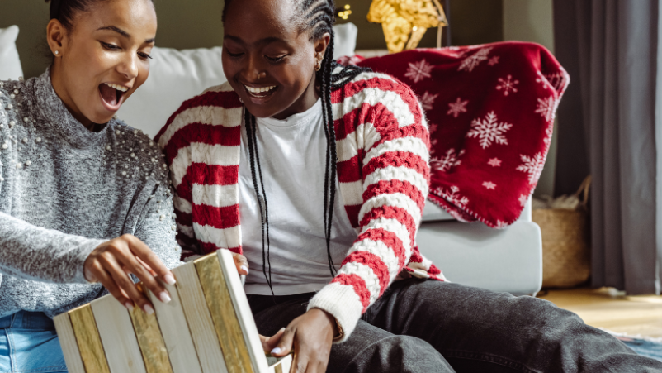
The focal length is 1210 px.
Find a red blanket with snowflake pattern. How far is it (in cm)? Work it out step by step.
Position in the image: (482, 121)
Opposite edges: (466, 48), (506, 225)
Size in the image = √((506 − 466)² + (225 − 48)²) = 181 px
True size ≈ 44.7 cm
Distance = focal length × true size / size in the image = 1210 × 44.7 / 181 = 298.8 cm
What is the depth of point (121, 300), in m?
1.718
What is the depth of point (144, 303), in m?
1.721
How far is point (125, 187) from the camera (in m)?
2.214
